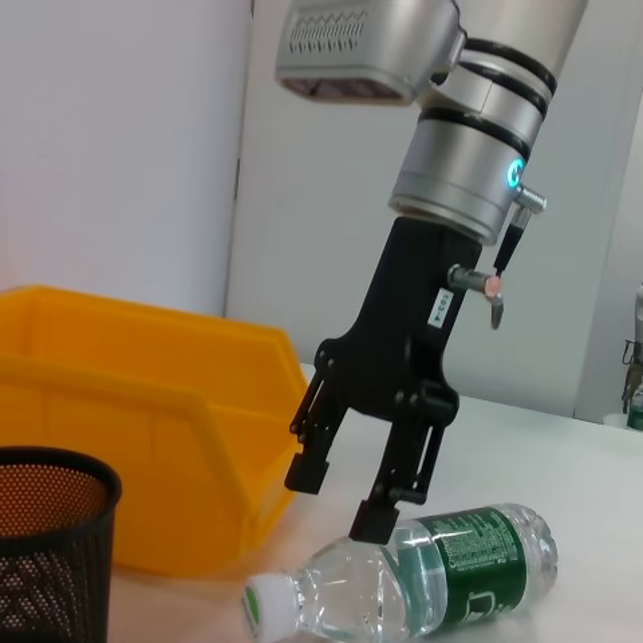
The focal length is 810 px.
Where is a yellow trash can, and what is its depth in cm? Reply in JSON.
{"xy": [180, 398], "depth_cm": 42.6}
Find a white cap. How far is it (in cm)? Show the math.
Pixel: (269, 602)
Endpoints: (242, 612), (298, 605)
Size in the image = sqrt((298 - 242)^2 + (612 - 605)^2) = 56 px
Actual size ≈ 2.7 cm
Distance = focal length * actual size / size in the image = 810 * 2.7 / 56 = 39.1 cm
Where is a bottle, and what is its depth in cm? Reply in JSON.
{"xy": [450, 569], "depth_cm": 43.0}
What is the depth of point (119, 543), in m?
0.462
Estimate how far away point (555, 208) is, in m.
0.823
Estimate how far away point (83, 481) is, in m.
0.369
